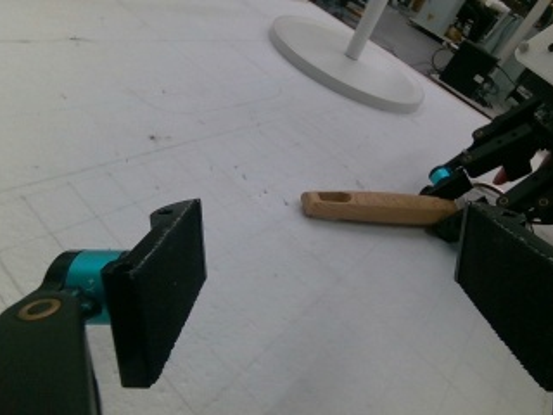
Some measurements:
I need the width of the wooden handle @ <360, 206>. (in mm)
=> 19 millimetres.
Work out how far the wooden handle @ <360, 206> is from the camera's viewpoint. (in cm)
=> 23.9 centimetres.
